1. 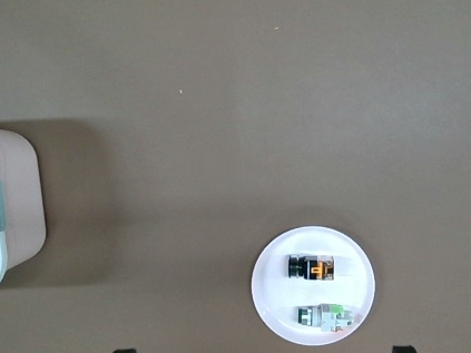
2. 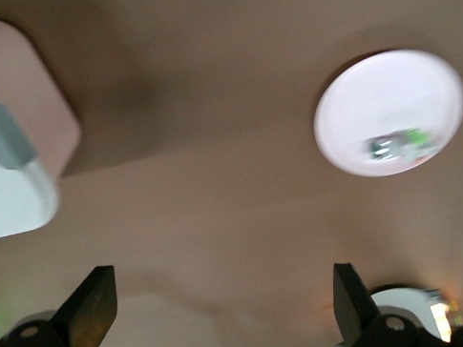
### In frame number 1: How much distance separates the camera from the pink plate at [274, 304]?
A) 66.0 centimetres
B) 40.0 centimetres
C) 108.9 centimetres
A

